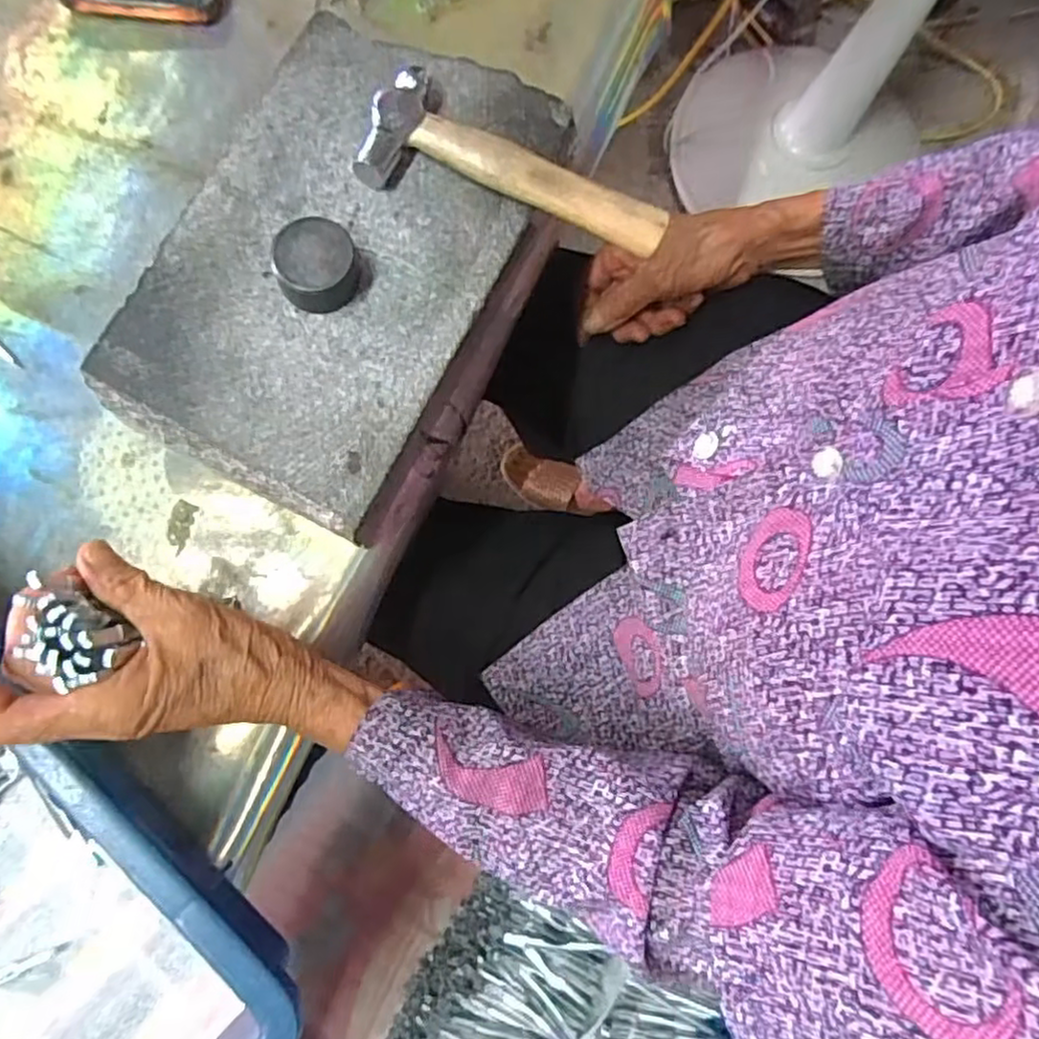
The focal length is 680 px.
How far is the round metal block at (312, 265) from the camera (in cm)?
32.3
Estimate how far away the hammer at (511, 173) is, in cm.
33.3
